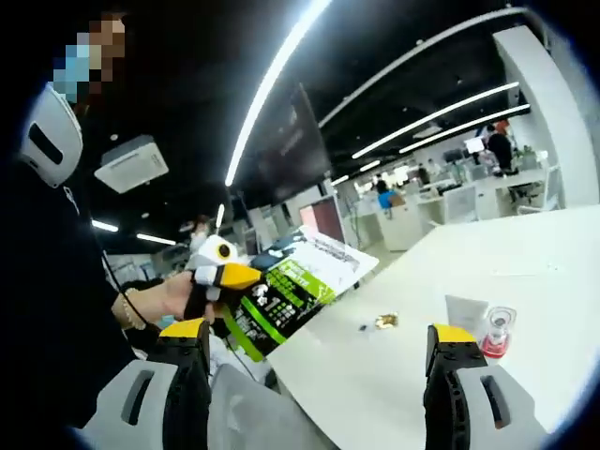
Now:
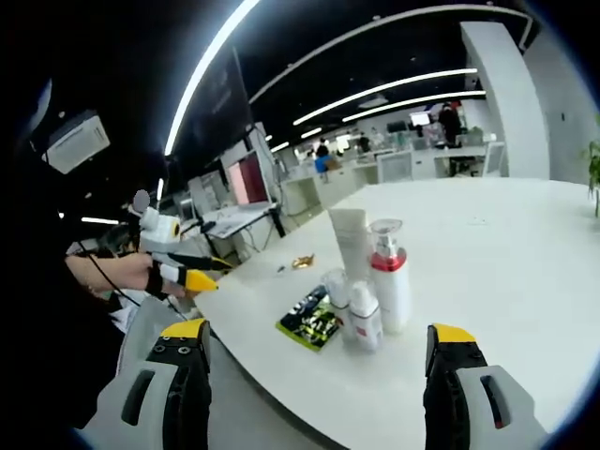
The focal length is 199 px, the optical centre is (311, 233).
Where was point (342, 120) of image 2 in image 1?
[399, 151]
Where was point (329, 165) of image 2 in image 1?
[393, 201]
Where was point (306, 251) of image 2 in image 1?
[388, 308]
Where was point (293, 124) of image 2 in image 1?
[352, 157]
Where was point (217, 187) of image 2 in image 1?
[277, 218]
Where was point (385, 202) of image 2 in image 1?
[461, 248]
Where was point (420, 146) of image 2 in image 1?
[478, 175]
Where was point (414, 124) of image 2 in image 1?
[470, 151]
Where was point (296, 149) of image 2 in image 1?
[356, 182]
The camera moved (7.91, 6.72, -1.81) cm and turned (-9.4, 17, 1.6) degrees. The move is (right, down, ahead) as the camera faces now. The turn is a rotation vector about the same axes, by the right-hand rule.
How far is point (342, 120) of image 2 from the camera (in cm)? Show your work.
In image 1: (399, 151)
Lens distortion: too large to triangulate
Depth by eye ≈ 473.8 cm
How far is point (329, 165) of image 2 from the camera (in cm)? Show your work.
In image 1: (393, 201)
Lens distortion: small
Without the rotation = (393, 201) rotated by (9.4, -17, -1.6) degrees = (330, 168)
Disparity in y = 168 - 165 = 3 px, too small to triangulate
Depth by eye ≈ 313.1 cm
